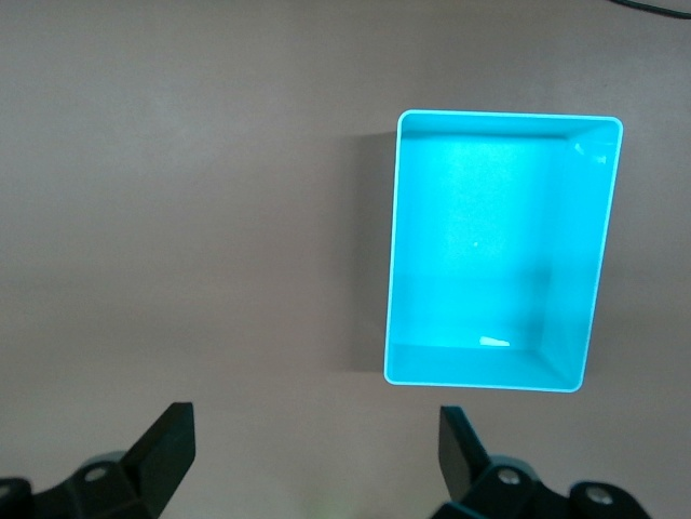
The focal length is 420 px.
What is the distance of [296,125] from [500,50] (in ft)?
0.905

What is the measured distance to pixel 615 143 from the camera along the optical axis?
0.436m

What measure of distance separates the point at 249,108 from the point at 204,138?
0.243 ft

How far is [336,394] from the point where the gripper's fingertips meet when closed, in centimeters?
48.4

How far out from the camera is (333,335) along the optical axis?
23.96 inches

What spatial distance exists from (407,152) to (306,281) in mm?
224

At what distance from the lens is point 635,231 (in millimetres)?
561

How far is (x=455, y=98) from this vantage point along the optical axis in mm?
536

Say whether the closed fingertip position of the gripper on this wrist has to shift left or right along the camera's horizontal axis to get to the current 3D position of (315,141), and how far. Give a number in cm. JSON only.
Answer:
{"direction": "left", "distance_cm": 3.2}

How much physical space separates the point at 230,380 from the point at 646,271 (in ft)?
2.015

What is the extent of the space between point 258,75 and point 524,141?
0.356 meters

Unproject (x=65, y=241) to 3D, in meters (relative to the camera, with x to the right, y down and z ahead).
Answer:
(-0.407, -0.028, 0.596)

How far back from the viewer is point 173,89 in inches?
21.54

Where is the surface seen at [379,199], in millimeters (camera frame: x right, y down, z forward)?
(42, -83, 566)

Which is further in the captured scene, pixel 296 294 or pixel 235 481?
pixel 235 481

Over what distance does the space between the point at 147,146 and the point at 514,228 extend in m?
0.511

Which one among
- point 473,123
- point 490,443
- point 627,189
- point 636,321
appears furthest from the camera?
point 490,443

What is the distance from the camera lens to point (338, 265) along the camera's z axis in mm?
587

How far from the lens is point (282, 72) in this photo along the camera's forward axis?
1.765 ft

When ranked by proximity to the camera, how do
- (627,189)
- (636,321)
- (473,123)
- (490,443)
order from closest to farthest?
(473,123)
(627,189)
(636,321)
(490,443)

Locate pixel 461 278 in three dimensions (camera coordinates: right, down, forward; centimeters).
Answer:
(15.9, 2.4, 58.4)

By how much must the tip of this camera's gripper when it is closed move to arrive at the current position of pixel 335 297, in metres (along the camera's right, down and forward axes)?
(-0.007, -0.008, 0.433)

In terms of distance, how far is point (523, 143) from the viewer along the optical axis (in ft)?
1.783

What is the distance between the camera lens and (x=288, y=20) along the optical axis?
0.524 metres

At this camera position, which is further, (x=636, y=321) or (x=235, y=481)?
(x=235, y=481)

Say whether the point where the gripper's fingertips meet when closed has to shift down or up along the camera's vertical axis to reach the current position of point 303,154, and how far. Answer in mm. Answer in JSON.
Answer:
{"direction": "up", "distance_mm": 203}

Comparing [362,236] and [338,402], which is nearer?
[362,236]
